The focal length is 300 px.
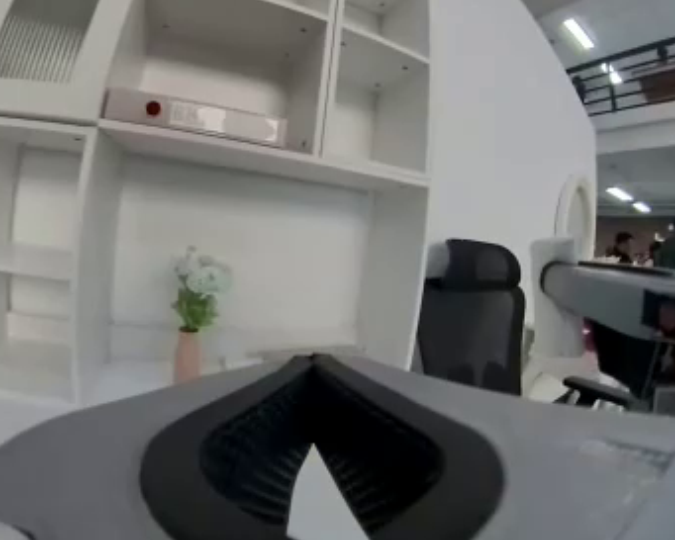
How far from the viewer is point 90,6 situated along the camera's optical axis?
0.29 meters

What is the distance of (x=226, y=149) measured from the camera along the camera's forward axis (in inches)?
18.96

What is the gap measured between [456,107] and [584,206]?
1.41m

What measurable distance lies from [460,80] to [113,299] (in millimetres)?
1388

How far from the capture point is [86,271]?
43.3 centimetres

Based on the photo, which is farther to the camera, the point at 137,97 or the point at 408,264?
the point at 408,264

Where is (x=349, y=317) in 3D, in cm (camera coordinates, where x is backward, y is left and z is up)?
(-93.8, -3.7, -14.8)

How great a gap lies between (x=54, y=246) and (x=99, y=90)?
0.43m

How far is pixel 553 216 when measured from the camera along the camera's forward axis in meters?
1.50

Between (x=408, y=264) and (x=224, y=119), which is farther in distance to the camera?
(x=408, y=264)

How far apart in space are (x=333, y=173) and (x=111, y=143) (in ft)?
1.52

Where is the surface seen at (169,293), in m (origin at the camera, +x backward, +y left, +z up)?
(-0.694, 0.418, -0.072)

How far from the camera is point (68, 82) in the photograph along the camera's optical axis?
0.31 m

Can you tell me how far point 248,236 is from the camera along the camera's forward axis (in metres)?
0.76

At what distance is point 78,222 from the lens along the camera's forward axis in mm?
382

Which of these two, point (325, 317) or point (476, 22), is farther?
point (476, 22)

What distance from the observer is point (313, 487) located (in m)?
0.43

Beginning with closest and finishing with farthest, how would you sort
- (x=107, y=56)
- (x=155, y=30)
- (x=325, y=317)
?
(x=107, y=56) < (x=155, y=30) < (x=325, y=317)

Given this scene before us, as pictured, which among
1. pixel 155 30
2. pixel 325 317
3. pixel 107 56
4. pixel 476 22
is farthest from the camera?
pixel 476 22

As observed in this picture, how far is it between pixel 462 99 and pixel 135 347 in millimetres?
1372

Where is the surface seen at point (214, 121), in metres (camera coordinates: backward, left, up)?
(-0.446, 0.213, 0.251)

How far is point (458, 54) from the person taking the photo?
97.8cm

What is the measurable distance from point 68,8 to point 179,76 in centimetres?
32.5
